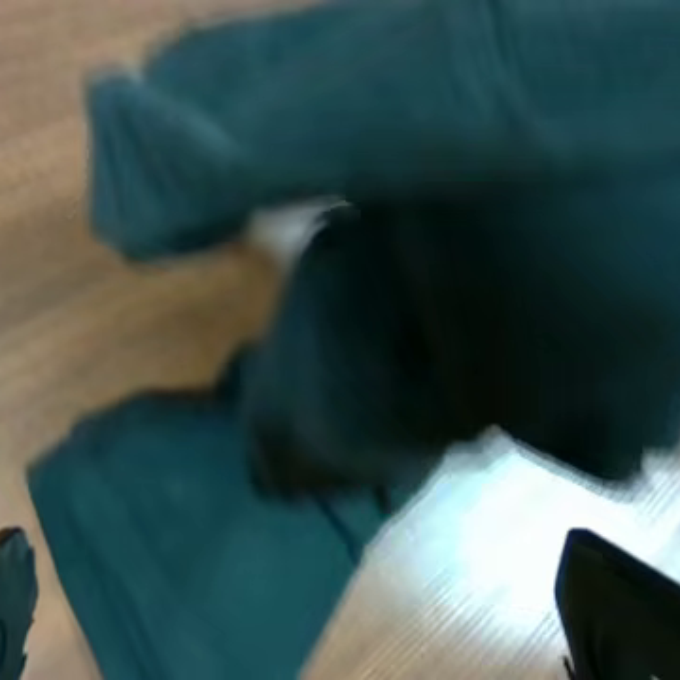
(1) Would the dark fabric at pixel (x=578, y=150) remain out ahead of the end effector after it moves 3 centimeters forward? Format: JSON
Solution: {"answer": true}
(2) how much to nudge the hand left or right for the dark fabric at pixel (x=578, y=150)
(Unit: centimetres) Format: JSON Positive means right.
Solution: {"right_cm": 5.9}
